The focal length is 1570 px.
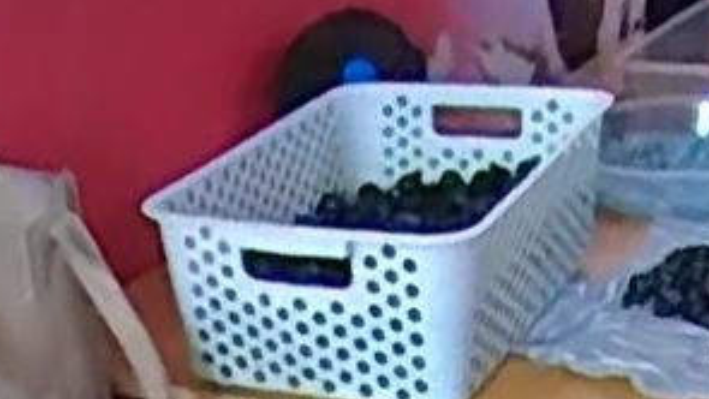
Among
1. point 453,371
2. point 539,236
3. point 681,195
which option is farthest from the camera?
point 681,195

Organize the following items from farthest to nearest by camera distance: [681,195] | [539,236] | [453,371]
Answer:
[681,195] → [539,236] → [453,371]

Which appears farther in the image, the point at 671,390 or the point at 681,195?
the point at 681,195

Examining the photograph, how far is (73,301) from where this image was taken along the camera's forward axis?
88.4 cm

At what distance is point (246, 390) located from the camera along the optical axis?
91.4 cm

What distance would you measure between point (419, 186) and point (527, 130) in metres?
0.091

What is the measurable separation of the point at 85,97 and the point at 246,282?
1.156 ft

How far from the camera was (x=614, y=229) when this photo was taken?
107.1 cm

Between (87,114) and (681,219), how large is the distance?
1.473 feet

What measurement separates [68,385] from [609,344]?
0.309 meters

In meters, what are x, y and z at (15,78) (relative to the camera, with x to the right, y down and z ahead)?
(-0.240, -0.086, 1.122)

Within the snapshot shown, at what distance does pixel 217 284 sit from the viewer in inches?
35.46

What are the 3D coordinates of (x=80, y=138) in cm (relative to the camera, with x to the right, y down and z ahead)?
(-20.8, -4.6, 119.8)

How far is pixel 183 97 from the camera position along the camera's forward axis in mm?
1199

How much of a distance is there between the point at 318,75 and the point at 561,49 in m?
0.392

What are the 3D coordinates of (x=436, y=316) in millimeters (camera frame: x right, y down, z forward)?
(44, 62, 841)

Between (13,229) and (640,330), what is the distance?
0.363m

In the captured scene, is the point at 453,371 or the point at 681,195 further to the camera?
the point at 681,195

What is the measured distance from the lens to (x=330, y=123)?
1088 millimetres

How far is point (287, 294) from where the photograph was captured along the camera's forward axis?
0.881 meters

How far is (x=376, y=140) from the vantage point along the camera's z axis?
1109mm

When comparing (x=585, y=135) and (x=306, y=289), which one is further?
(x=585, y=135)

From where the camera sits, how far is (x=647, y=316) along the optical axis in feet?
3.053
